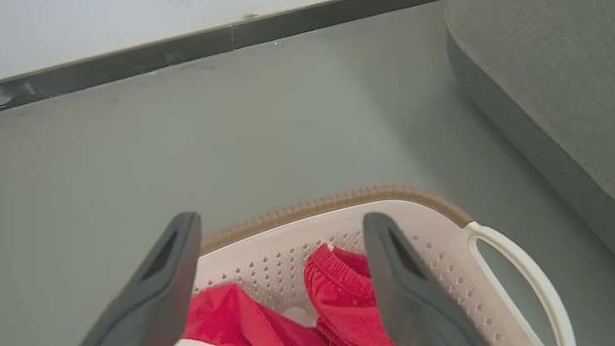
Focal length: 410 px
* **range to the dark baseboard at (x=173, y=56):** 0.677 meters
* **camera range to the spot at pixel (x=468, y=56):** 0.532 meters
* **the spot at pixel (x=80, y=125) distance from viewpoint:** 0.597 meters
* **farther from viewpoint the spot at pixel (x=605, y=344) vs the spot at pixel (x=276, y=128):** the spot at pixel (x=276, y=128)
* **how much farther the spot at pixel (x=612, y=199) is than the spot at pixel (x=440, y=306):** 0.329 meters
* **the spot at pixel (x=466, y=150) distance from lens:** 0.598 meters
